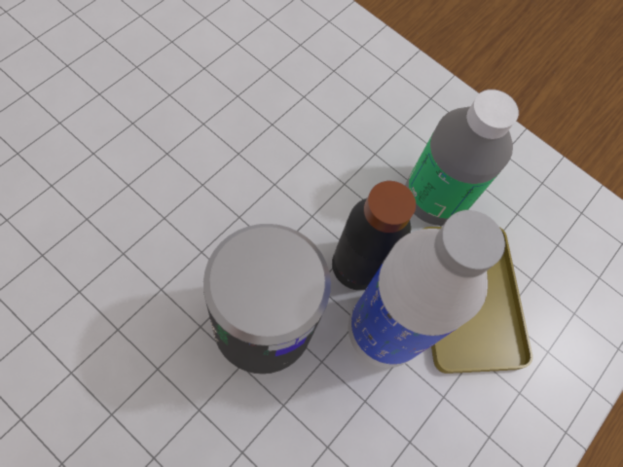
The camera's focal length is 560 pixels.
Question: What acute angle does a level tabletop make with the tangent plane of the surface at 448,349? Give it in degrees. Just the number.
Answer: 0

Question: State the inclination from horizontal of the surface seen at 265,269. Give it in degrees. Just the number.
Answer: 0

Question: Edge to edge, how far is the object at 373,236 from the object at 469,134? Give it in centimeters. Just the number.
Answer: 4.7

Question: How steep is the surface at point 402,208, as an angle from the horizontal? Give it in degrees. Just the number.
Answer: 0

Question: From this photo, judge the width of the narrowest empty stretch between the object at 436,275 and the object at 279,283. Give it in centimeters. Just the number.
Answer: 2.8

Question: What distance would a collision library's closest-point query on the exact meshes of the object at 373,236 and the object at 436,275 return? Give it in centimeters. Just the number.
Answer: 0.4

